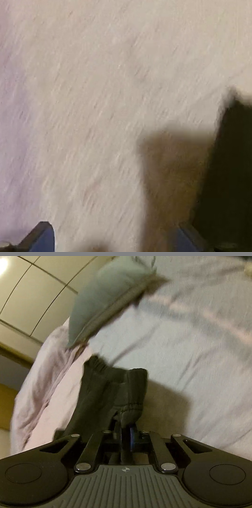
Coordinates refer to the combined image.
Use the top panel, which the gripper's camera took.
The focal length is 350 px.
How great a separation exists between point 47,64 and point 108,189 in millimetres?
86

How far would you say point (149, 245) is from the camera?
21.0cm

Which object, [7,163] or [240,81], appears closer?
[7,163]

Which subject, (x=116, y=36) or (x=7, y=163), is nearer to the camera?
(x=7, y=163)

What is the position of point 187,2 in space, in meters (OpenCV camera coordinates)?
(0.054, -0.111, 0.299)

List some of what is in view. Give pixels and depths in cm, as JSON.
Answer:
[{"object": "pink bedspread", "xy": [28, 55], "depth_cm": 21.2}]

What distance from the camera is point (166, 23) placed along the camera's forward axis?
10.95 inches

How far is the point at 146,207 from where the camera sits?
218mm

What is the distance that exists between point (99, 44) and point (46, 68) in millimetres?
45

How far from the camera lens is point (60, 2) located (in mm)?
235

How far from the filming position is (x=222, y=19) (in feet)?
1.035

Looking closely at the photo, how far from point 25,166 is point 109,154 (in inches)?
2.08

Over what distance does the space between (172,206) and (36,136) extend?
0.321 ft

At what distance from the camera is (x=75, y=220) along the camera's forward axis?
194mm

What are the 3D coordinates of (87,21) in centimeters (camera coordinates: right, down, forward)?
(-2.7, -7.4, 24.2)

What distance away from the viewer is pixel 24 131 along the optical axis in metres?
0.199

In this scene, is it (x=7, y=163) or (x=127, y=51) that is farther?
(x=127, y=51)

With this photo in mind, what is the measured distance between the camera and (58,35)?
0.227 m
